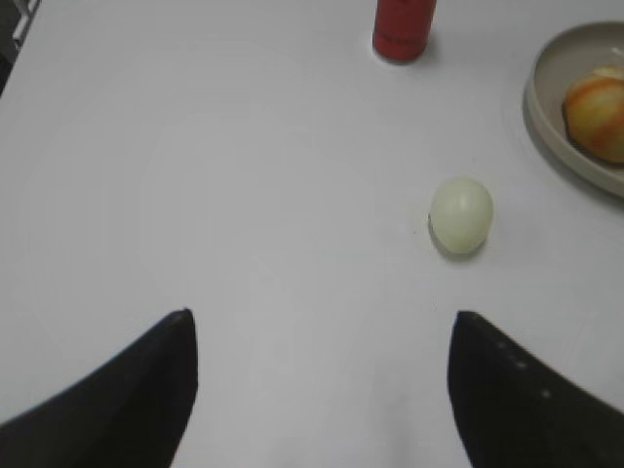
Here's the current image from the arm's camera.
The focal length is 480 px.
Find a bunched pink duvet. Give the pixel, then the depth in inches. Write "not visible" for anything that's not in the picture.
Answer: not visible
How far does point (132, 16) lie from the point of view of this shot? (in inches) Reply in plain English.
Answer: Estimated at 21.1 inches.
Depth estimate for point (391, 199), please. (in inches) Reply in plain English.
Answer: Somewhere near 16.4 inches.
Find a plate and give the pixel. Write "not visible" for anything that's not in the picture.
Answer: (552, 121)
